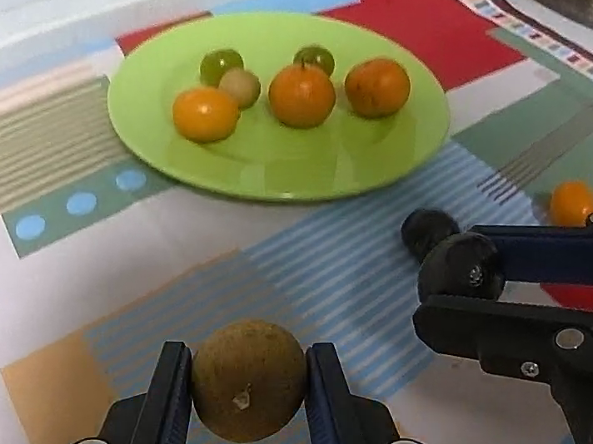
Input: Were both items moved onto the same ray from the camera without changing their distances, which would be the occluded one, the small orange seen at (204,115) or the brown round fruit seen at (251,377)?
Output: the small orange
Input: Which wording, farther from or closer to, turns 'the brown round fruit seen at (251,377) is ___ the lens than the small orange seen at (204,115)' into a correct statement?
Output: closer to
